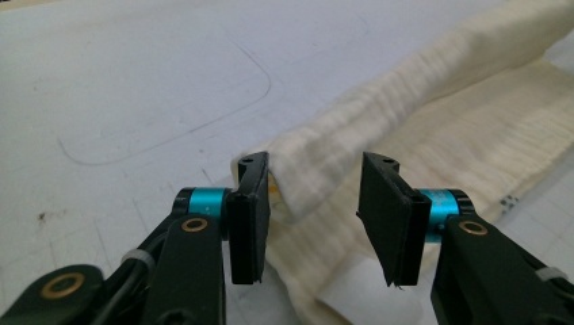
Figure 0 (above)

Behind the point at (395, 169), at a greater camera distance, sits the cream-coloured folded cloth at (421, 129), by 10.7cm.
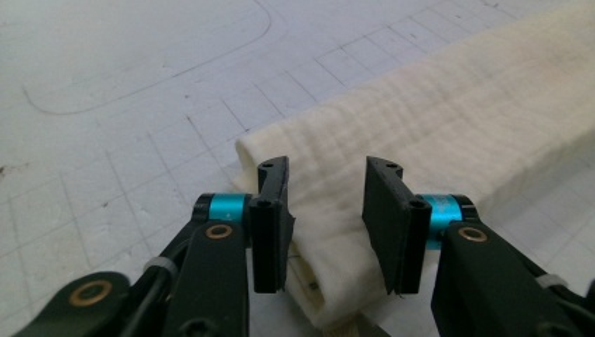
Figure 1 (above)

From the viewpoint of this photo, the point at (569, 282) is 11.1cm away.
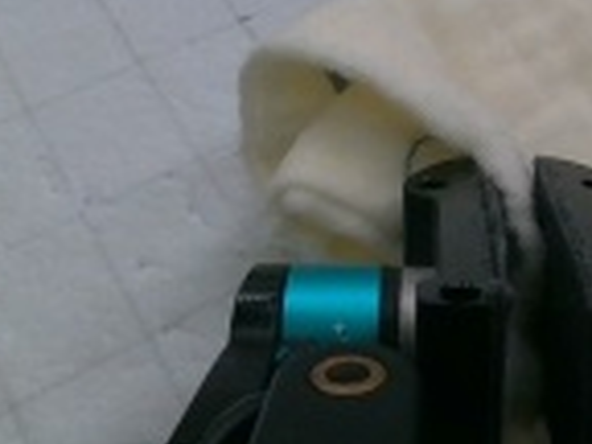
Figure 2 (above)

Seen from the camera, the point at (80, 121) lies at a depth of 15.2cm.
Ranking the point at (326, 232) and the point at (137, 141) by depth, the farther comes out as the point at (137, 141).
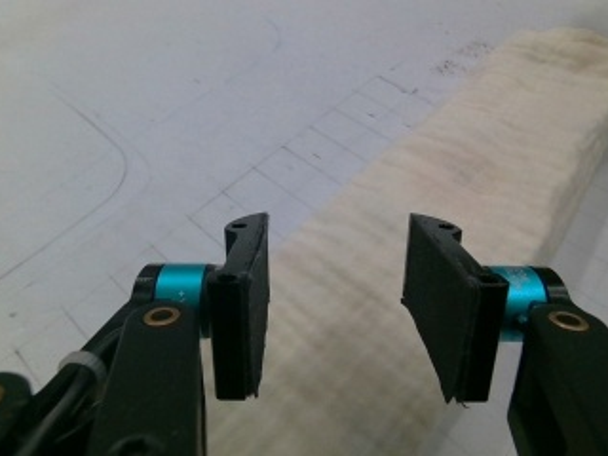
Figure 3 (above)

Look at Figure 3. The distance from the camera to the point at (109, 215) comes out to 17.7cm.
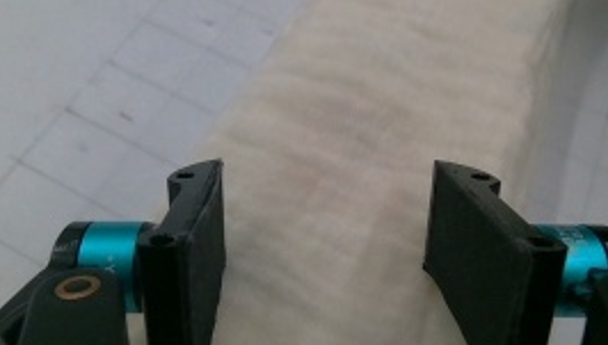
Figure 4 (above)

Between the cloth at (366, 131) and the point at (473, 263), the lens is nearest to the point at (473, 263).
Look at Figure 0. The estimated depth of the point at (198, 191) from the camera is 8.2cm.
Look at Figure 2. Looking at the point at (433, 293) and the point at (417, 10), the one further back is the point at (417, 10).
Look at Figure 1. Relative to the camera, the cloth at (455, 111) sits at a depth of 13.9cm.
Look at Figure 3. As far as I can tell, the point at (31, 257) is 16.4cm from the camera.
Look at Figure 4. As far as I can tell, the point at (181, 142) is 13.9cm from the camera.
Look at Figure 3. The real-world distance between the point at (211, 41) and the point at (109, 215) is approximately 14.1cm.
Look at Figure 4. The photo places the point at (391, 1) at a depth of 17.2cm.
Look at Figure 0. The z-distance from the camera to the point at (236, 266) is 7.5cm.
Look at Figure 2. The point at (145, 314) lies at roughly 13.2cm from the camera.
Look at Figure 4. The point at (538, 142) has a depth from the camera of 15.2cm.
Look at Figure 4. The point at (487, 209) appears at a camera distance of 8.2cm.
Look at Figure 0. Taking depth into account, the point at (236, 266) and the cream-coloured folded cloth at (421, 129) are 17.2cm apart.
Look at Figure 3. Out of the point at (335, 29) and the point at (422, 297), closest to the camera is the point at (422, 297).
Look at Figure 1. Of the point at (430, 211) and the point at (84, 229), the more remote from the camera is the point at (84, 229).
